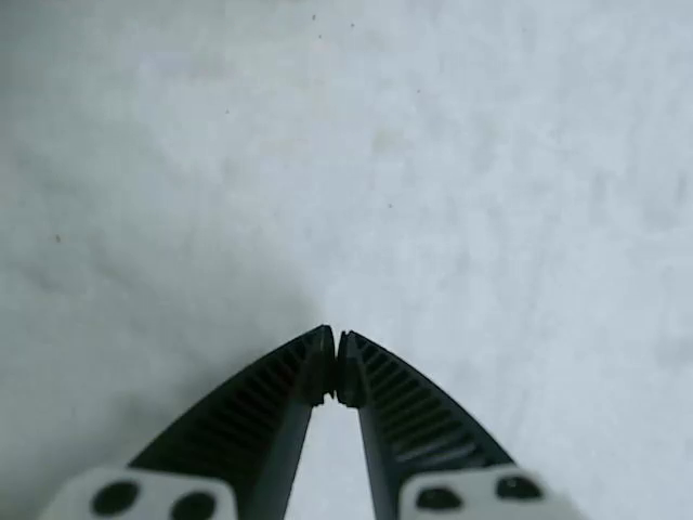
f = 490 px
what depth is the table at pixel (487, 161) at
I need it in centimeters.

Around 17.0 centimeters.

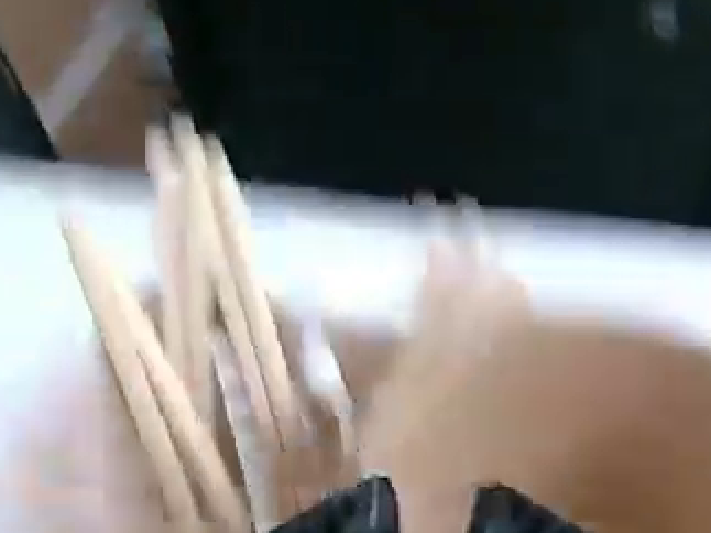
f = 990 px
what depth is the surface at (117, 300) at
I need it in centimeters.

Around 19.8 centimeters.

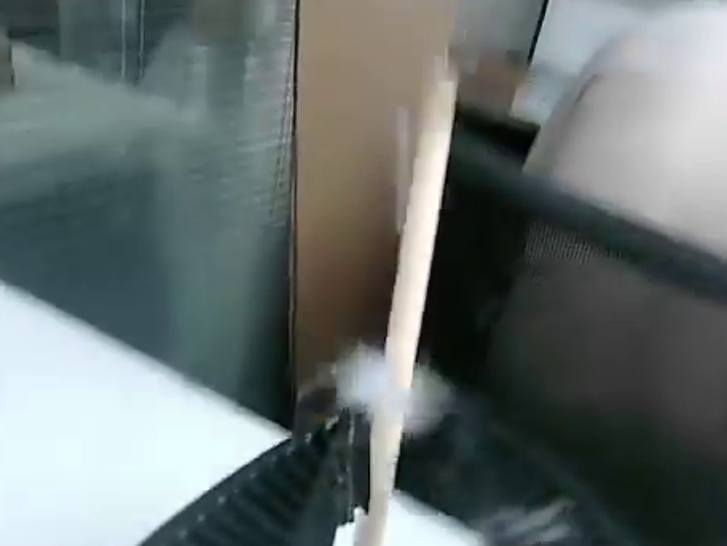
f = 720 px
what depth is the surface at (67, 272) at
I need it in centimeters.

Around 87.0 centimeters.

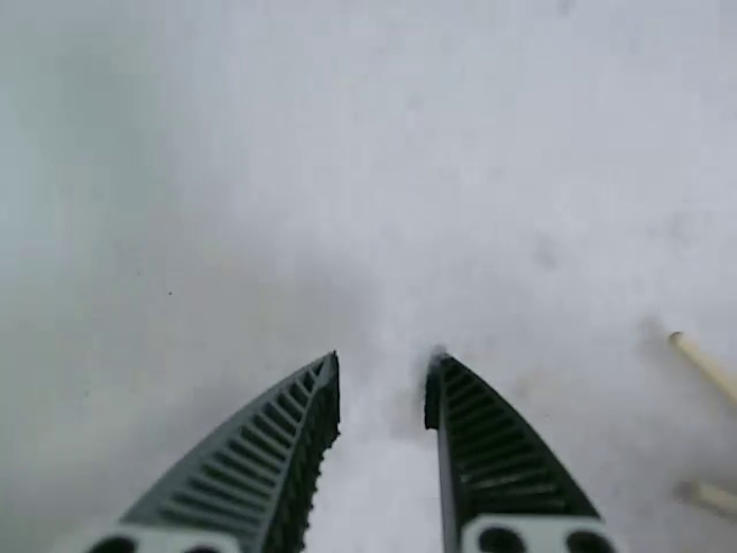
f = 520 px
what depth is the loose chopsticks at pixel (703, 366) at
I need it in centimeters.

Around 16.0 centimeters.

